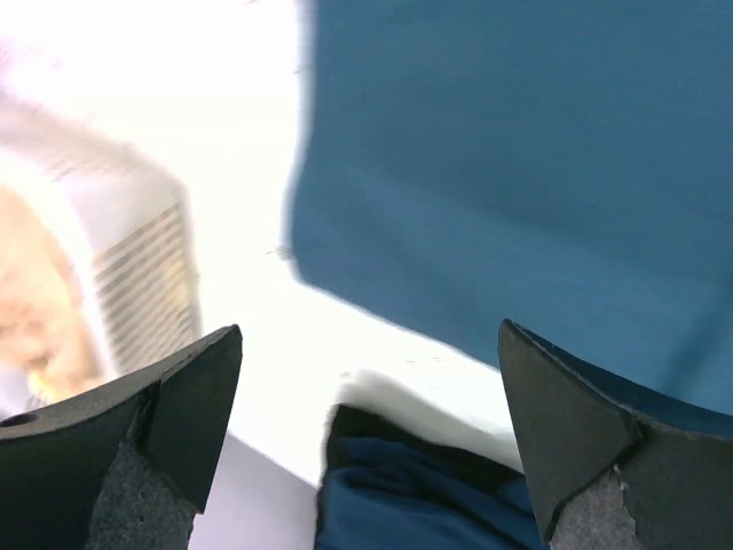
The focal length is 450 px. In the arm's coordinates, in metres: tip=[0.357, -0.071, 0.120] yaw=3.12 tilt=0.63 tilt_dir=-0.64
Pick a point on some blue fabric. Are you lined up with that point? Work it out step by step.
Blue fabric: at (520, 160)
Where the gripper would land if it went straight down: (477, 221)
Offset right in the image ≈ 0.016 m
Offset up in the image ≈ 0.032 m
Image right, in the arm's axes = (cos(yaw), sin(yaw)) = (cos(3.12), sin(3.12)) = (-1.000, 0.022)
Image up, in the arm's axes = (-sin(yaw), cos(yaw)) = (-0.022, -1.000)
Move = offset right · image right + offset up · image up = 0.016 · (-1.000, 0.022) + 0.032 · (-0.022, -1.000) = (-0.017, -0.032) m
Target = tip + move = (0.357, -0.071) + (-0.017, -0.032) = (0.340, -0.103) m
Length of the move = √((-0.017)² + (-0.032)²) = 0.036 m
Lined up (within 0.02 m)? 0.036 ≥ 0.02, so no
